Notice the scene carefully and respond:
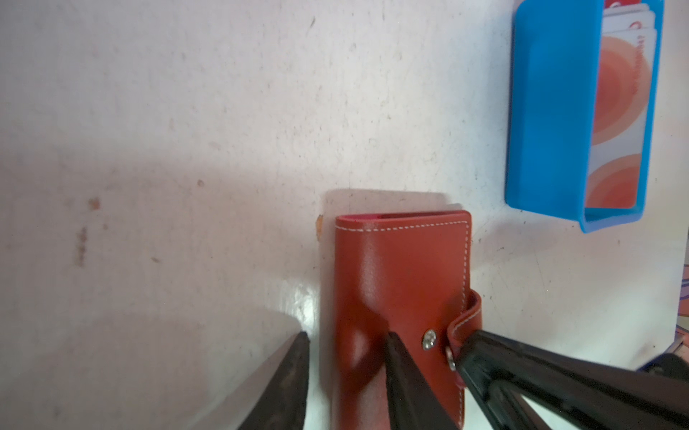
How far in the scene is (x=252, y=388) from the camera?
0.293 ft

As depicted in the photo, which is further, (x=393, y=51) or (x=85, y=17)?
(x=393, y=51)

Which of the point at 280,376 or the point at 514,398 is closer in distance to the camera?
the point at 280,376

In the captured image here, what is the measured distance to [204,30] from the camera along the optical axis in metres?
0.073

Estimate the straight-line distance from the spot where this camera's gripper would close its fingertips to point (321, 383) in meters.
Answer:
0.022

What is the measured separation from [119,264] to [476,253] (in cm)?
16.0

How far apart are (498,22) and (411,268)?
14.1cm

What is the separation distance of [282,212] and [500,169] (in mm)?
133

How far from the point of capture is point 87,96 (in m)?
0.063

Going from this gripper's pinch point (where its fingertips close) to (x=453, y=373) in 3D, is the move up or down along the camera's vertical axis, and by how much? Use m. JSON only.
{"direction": "down", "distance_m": 0.023}

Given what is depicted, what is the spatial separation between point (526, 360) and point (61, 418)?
14.8cm

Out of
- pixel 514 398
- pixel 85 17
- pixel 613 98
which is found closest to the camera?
pixel 85 17

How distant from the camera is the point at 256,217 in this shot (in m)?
0.085

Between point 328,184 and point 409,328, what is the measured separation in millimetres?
66

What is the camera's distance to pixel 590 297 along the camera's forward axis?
0.228 metres

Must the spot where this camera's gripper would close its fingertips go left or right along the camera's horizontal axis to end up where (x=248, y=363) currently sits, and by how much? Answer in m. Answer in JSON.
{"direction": "left", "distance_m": 0.035}

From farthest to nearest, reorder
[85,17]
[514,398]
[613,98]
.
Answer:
[613,98]
[514,398]
[85,17]

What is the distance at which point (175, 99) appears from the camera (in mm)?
72

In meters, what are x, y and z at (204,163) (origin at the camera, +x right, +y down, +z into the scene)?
(-0.045, -0.014, 0.076)

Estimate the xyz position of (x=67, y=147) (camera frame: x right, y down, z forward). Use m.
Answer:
(-0.072, -0.015, 0.062)

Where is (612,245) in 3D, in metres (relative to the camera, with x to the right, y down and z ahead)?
(0.269, 0.032, 0.245)

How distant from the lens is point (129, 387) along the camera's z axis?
0.238 ft

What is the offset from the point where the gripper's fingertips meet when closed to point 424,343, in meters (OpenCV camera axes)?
(0.035, 0.003, 0.012)

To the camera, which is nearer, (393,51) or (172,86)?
(172,86)

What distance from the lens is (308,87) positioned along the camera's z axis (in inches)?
3.49

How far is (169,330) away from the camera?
0.076 meters

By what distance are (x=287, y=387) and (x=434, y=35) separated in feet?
0.476
